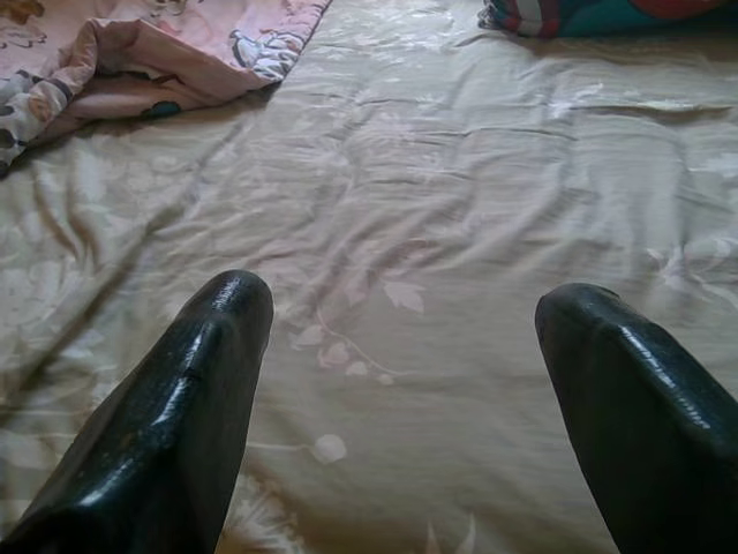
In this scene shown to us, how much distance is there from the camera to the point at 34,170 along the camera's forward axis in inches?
20.75

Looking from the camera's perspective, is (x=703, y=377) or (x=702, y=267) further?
(x=702, y=267)

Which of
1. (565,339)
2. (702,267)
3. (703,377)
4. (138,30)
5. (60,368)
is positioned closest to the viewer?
(703,377)

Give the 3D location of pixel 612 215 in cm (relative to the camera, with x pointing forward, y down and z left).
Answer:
(48.7, -6.5, -25.8)

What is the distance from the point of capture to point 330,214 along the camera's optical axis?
0.490m

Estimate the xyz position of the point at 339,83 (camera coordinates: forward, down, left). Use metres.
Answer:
(0.727, -0.303, 0.047)

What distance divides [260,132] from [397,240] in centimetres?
28.1

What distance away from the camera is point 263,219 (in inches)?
18.90

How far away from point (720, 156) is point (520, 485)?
535 millimetres

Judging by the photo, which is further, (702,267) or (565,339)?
(702,267)

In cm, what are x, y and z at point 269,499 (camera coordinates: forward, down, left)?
(29.1, 14.0, 6.3)

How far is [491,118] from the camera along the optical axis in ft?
2.127

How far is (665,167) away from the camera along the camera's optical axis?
1.836ft

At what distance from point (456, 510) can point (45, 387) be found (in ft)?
0.989

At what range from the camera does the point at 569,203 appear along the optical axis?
50.3 cm

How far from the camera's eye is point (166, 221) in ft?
1.559

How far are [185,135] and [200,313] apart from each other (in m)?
0.594

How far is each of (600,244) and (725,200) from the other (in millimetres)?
192

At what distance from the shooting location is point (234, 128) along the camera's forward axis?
0.620m

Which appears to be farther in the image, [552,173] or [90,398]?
[552,173]

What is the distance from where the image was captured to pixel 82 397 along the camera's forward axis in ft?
1.095

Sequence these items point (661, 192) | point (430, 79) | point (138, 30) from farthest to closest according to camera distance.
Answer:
point (430, 79)
point (138, 30)
point (661, 192)

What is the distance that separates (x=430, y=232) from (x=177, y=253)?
9.72 inches
